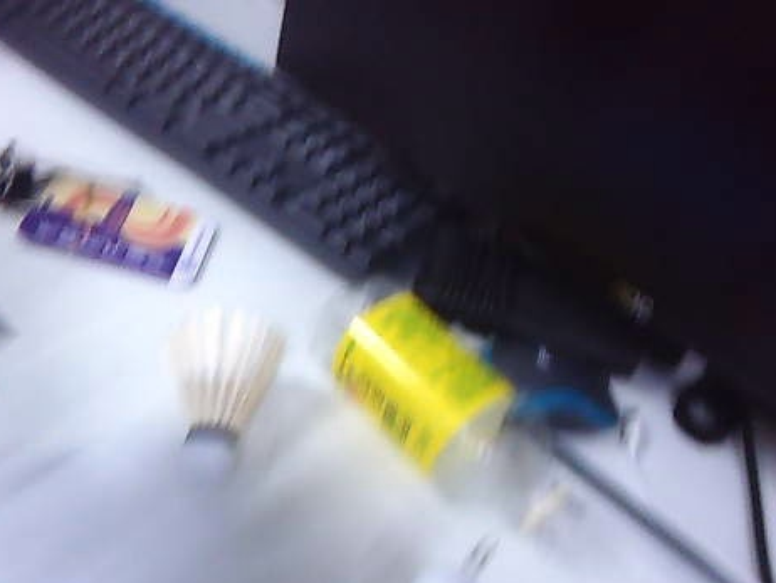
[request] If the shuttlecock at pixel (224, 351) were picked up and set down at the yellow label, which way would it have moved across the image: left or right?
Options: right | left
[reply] right
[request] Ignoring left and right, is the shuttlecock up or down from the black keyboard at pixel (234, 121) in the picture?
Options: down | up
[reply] down
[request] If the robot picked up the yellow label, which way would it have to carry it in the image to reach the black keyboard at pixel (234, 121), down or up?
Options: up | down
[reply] up
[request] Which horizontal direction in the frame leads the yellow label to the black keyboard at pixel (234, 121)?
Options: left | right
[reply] left
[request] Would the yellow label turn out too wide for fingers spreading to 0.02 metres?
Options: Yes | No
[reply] Yes
